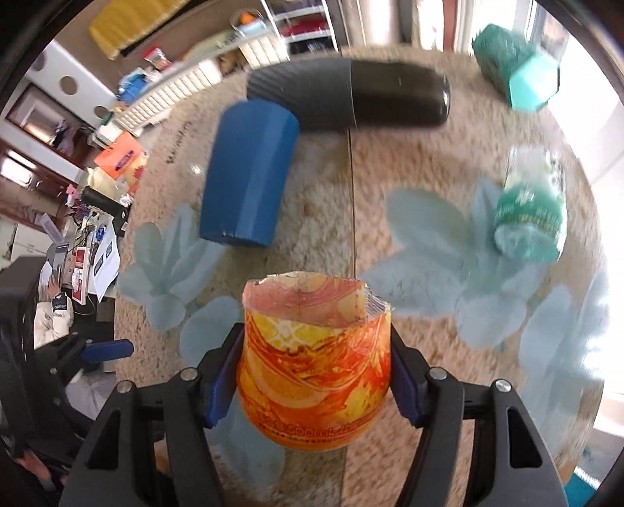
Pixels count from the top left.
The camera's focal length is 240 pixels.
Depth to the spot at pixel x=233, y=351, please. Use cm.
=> 9.2 cm
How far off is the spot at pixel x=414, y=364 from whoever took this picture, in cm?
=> 8.2 cm
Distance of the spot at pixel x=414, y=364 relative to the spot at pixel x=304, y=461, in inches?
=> 6.4 in
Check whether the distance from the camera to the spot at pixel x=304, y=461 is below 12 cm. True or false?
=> False
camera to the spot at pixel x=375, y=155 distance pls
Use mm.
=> 202 mm
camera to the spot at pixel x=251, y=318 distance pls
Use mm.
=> 82 mm
